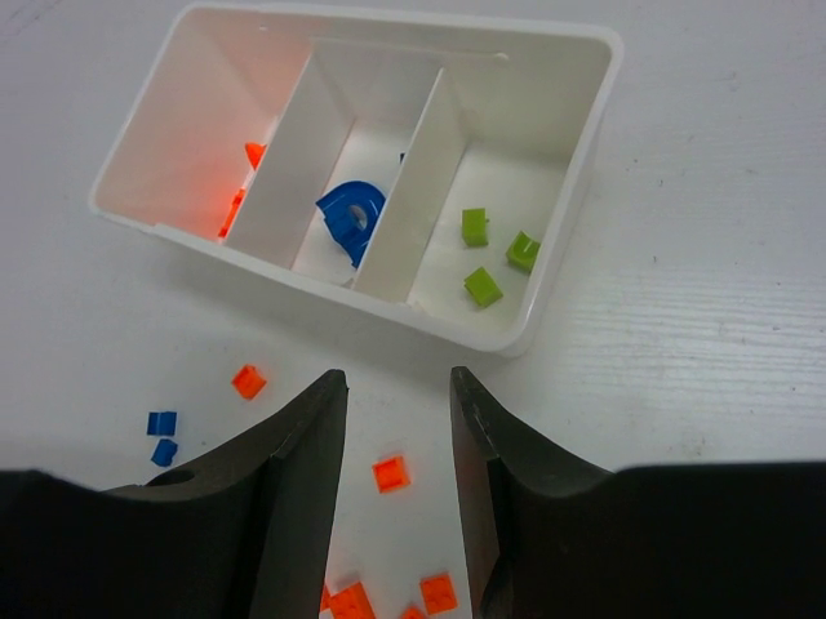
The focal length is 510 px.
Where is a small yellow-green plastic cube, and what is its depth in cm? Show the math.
Pixel: (480, 284)
Endpoints: (473, 273), (492, 302)
Apparent span = √((492 - 473)² + (302 - 273)²) = 35 px
Actual span ≈ 1.9 cm
Depth = focal length × actual span / apparent span = 510 × 1.9 / 35 = 27.7 cm
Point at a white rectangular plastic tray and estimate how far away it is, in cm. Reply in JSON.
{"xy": [492, 103], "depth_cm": 26.9}
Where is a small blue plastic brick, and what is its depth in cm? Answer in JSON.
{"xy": [168, 448], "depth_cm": 33.4}
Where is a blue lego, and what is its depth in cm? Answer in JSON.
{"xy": [351, 206], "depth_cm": 31.7}
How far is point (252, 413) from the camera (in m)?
0.325
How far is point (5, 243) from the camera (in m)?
0.458
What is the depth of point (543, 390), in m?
0.268
